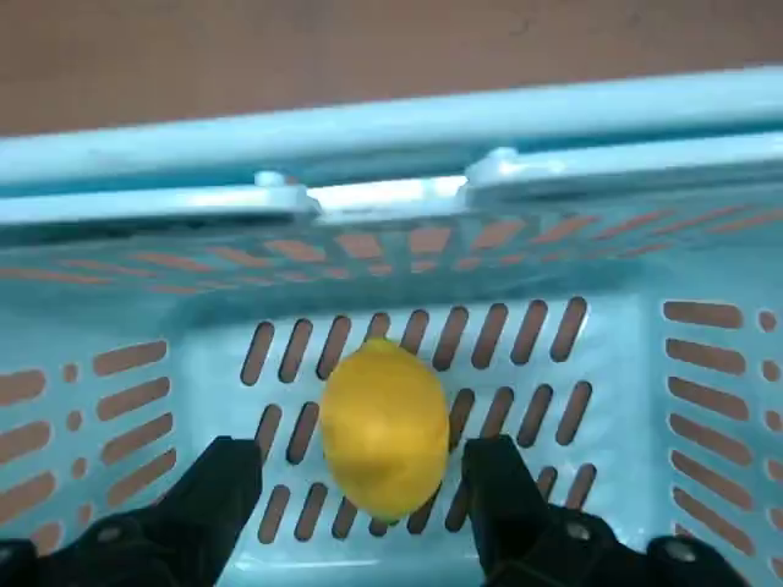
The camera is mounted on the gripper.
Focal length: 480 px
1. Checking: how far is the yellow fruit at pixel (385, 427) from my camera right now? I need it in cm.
21.1 centimeters
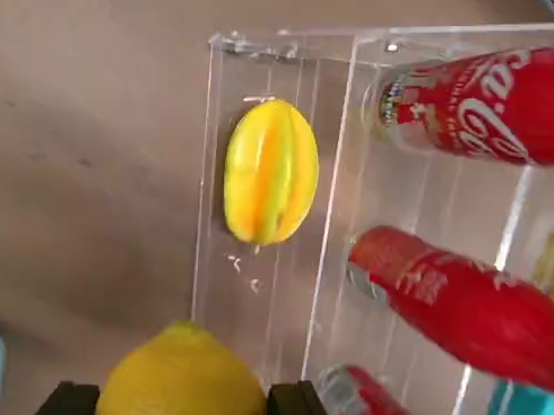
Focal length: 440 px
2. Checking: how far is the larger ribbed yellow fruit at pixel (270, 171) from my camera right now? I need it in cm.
29.9 centimeters
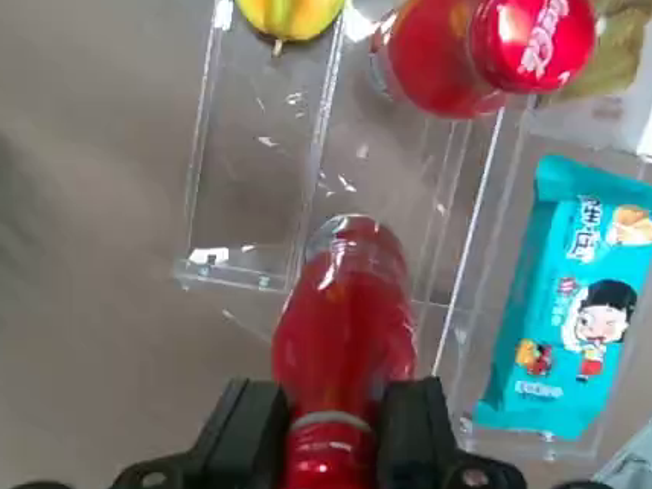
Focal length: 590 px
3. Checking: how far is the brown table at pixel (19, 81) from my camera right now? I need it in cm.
36.9 centimeters
